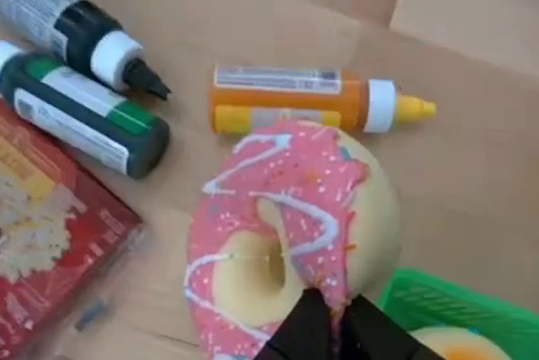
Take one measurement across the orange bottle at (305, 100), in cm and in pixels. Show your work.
Physical span ≈ 11.4 cm
Edges: (209, 100), (424, 100)
Span in pixels = 424 - 209 = 215 px
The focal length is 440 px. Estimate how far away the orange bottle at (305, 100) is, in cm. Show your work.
Distance from the camera = focal length * physical span / span in pixels = 440 * 11.4 / 215 = 23.3 cm
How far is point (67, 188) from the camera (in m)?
0.227
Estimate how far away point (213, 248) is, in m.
0.120
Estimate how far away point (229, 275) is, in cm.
11.7
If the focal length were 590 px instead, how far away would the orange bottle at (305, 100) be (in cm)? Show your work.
Distance from the camera = focal length * physical span / span in pixels = 590 * 11.4 / 215 = 31.3 cm
